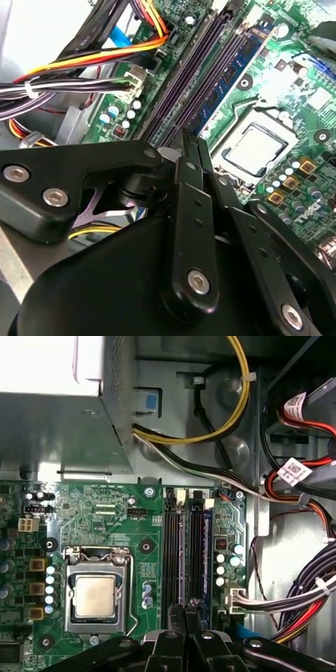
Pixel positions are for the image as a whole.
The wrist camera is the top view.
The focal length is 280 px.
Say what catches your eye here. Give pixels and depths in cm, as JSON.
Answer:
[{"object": "memory stick", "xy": [242, 63], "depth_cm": 17.2}, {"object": "white plug", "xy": [134, 78], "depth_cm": 17.5}]

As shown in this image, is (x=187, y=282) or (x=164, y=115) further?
(x=164, y=115)

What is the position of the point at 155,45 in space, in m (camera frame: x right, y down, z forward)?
(-0.007, -0.069, 0.155)

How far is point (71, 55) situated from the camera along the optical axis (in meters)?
0.14

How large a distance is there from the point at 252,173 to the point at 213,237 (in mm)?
154

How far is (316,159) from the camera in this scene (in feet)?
0.72

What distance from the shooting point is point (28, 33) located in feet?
0.67

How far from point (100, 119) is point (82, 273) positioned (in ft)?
0.53

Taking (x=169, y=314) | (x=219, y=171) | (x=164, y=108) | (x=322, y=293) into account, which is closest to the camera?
(x=169, y=314)

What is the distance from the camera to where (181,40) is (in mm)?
181

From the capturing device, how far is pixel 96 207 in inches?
4.23

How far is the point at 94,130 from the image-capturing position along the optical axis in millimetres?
223

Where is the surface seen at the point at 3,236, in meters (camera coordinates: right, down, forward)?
(-0.042, 0.018, 0.070)

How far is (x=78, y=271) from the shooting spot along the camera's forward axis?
6.2cm

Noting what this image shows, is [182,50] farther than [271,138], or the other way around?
[271,138]

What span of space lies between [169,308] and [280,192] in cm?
19.8

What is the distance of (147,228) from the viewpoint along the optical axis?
0.08 metres

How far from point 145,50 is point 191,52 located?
0.114 ft
